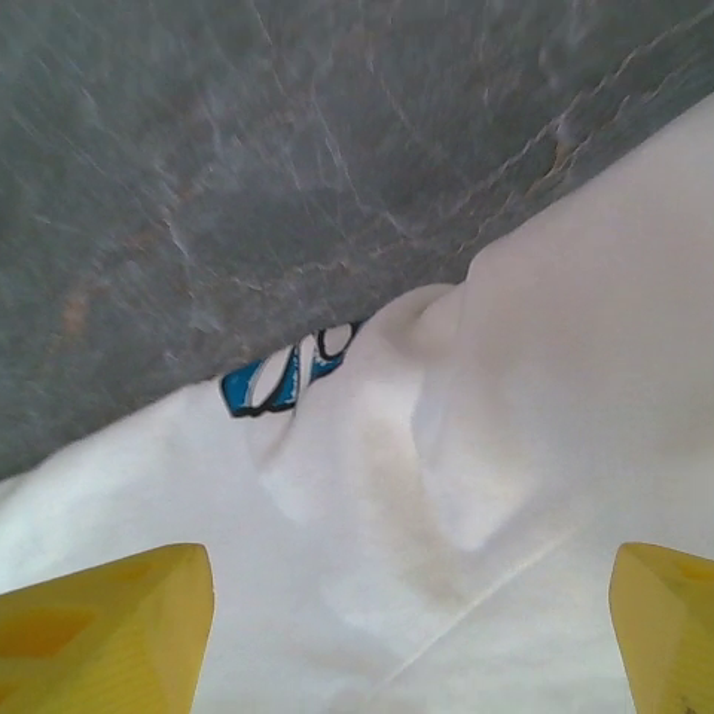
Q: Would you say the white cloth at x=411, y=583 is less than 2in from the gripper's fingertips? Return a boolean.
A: False
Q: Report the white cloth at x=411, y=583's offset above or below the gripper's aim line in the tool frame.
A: Down 2.3in
